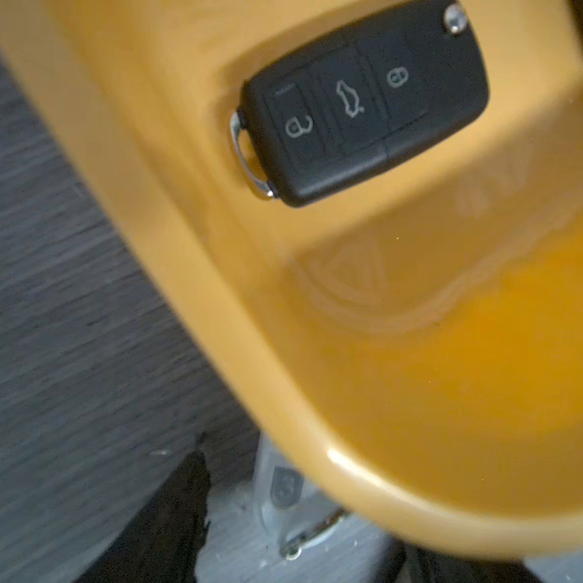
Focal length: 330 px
How much left-right adjustment before the fingers are lined up with the black flip key at <363, 103>? Answer in cm.
-> 1.5 centimetres right
Need the vertical delta between the gripper's pointing axis and the black flip key at <363, 103> in gripper coordinates.
[a] 8.9 centimetres up
[b] 8.9 centimetres down
-> a
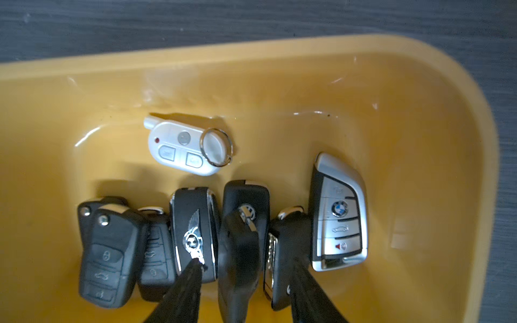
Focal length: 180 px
How much left-right adjustment before the fingers are lined up with the white remote at <187, 148>?
[a] 4.3 centimetres left
[b] 4.3 centimetres right
-> a
Need the vertical delta between the gripper's pointing axis and the white remote at <187, 148> in gripper coordinates.
[a] 4.2 centimetres up
[b] 4.2 centimetres down
-> a
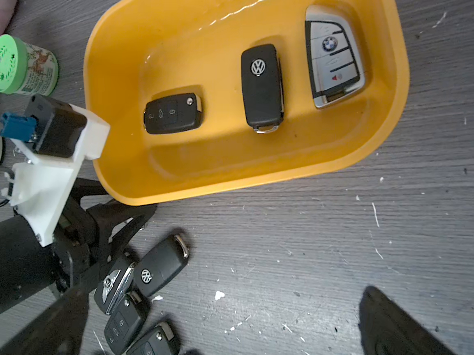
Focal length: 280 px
How much left-right adjustment before the fingers are lined up with the plain black key at <261, 89>?
[a] 2.3 centimetres left
[b] 2.3 centimetres right
-> b
Need the vertical delta between the gripper's pointing axis and the silver key at <335, 64> in gripper coordinates.
[a] 4.4 centimetres down
[b] 4.4 centimetres up
-> b
